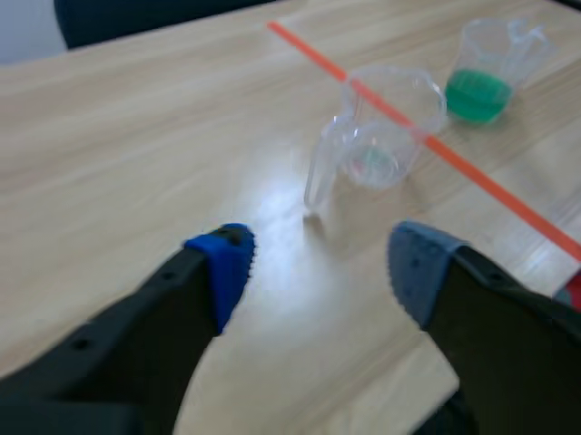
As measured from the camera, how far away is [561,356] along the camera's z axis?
7.0 centimetres

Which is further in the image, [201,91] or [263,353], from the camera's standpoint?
[201,91]

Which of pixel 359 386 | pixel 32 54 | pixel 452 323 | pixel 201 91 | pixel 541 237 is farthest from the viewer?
pixel 32 54

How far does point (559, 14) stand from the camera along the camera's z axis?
2.110 feet

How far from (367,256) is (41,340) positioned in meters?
0.255

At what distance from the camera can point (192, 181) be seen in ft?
1.147

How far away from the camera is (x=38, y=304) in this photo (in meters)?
0.265

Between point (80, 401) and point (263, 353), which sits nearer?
point (80, 401)

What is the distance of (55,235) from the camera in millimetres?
303

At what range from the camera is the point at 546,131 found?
1.420 ft

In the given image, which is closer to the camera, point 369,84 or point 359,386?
point 359,386

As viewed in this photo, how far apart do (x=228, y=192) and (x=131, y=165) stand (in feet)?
0.347

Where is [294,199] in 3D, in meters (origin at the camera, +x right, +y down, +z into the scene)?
(0.001, -0.024, 0.343)

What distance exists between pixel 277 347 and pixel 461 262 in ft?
0.602

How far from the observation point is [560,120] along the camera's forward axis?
1.473 ft

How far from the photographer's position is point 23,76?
0.436 m

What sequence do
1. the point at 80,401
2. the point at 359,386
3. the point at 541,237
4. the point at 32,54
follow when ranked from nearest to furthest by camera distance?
the point at 80,401
the point at 359,386
the point at 541,237
the point at 32,54

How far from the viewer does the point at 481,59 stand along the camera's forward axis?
38.3 cm

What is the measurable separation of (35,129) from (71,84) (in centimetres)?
8.6

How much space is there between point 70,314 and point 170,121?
232 millimetres

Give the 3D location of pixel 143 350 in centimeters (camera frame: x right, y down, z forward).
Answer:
(-3.4, 2.9, 8.1)

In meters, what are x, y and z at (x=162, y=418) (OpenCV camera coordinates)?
(-0.033, 0.050, 0.090)

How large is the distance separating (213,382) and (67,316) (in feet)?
0.399
